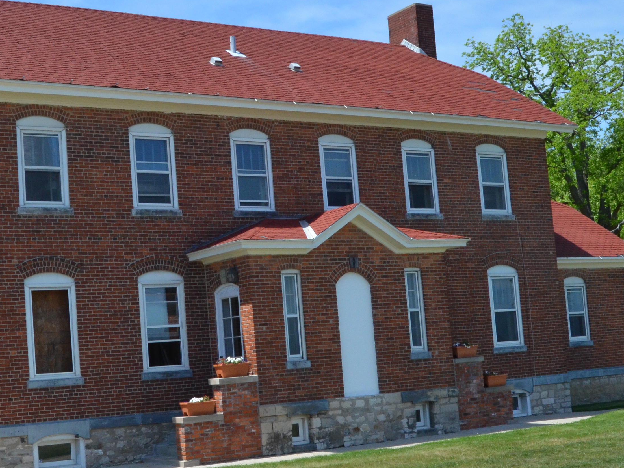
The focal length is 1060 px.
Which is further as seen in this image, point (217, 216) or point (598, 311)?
point (598, 311)

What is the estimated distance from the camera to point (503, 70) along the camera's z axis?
147 ft

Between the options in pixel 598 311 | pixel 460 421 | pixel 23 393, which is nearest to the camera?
pixel 23 393

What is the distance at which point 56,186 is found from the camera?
20.2 meters

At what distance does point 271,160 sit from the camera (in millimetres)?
22996

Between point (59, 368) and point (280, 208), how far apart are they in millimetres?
6086

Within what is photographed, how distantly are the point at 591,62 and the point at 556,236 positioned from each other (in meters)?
16.1

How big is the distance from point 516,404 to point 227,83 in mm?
10863

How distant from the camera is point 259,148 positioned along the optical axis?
904 inches

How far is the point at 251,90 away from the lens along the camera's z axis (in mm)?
22820

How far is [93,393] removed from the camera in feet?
65.4

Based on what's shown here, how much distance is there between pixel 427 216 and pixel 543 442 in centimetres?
763

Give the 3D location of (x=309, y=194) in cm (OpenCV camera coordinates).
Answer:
(-6, -86, 2347)

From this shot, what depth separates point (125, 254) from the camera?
20773mm

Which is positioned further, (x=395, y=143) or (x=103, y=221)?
(x=395, y=143)

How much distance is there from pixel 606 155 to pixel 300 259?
25458mm

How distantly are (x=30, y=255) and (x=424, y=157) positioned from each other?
1014 cm

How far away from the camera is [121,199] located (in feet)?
68.5

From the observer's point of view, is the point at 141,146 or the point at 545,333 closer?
the point at 141,146

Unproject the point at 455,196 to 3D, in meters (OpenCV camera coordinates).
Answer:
(3.39, -0.89, 25.88)

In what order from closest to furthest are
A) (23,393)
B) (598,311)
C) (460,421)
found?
(23,393), (460,421), (598,311)

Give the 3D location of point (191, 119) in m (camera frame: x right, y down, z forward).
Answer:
(-2.50, -2.39, 21.95)

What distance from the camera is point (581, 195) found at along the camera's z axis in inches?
1709
